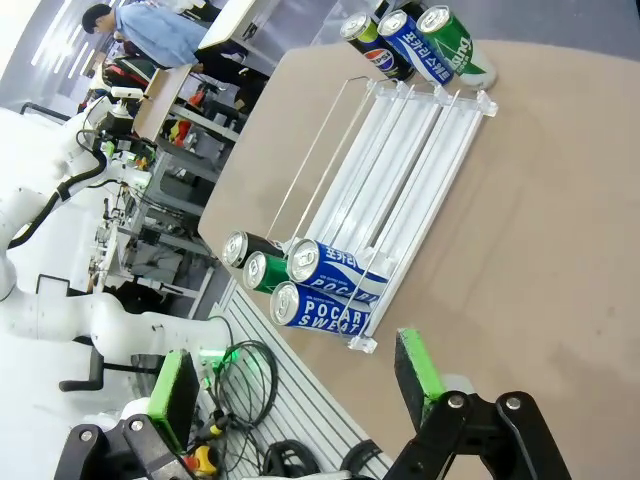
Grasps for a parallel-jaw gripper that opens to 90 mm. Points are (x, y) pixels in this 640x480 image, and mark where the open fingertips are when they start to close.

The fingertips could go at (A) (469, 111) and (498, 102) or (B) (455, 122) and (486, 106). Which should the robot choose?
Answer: A

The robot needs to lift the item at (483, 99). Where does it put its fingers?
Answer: [[473, 113], [495, 99]]

